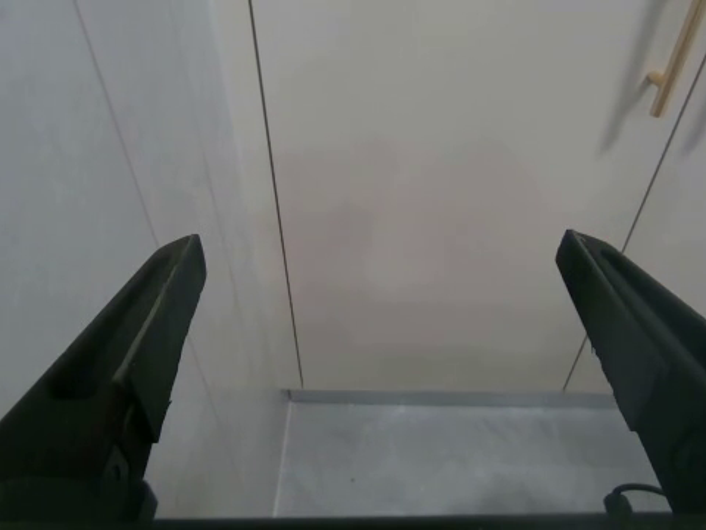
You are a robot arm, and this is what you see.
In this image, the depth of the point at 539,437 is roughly 78.8 centimetres.
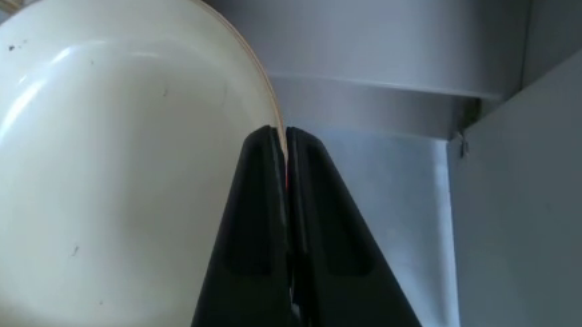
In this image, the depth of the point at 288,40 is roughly 54.7 centimetres.
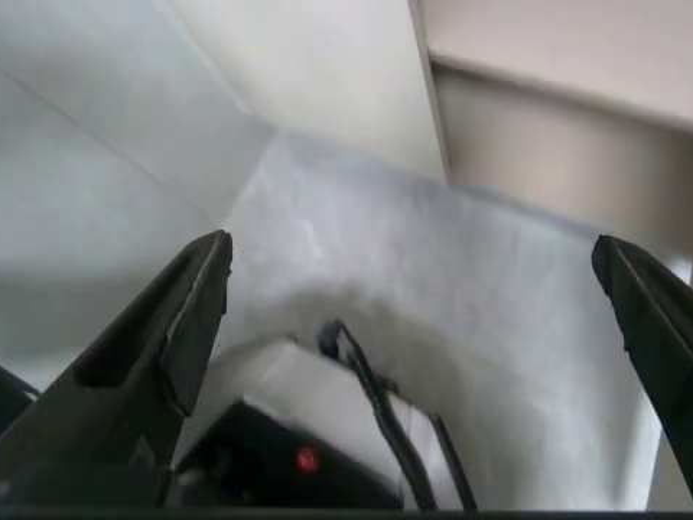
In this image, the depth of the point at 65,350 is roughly 83.3 centimetres.
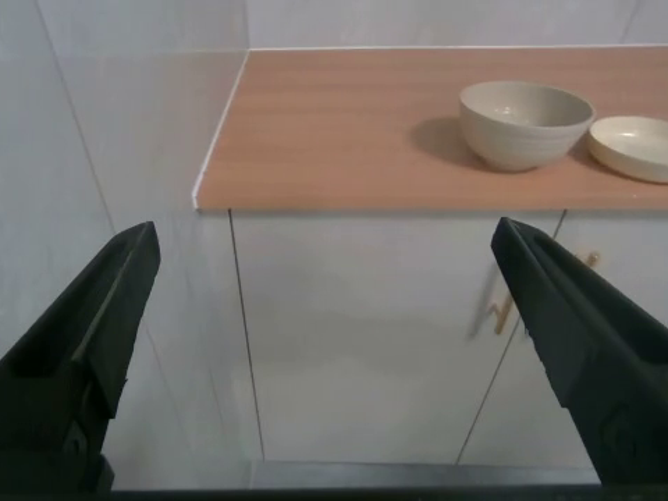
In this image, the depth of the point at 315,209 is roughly 45.1 centimetres.
